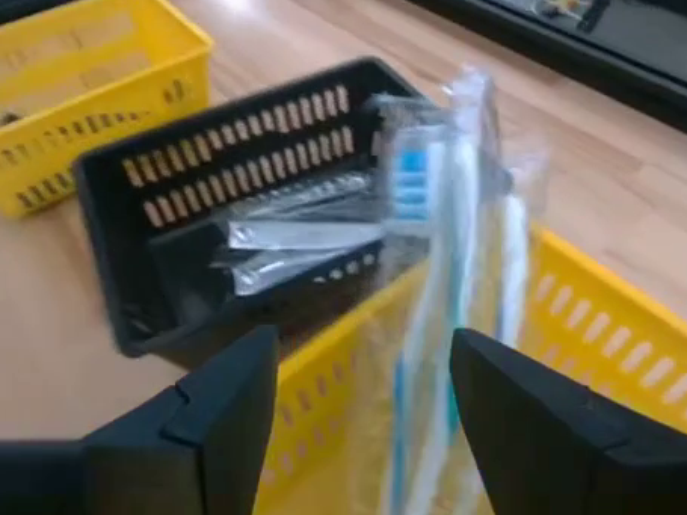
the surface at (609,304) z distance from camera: 15.6 centimetres.
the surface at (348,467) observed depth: 16.8 centimetres.
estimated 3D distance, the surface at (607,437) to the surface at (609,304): 10.8 centimetres.
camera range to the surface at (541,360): 18.8 centimetres.
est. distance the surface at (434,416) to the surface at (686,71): 31.6 centimetres.
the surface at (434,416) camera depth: 13.8 centimetres.
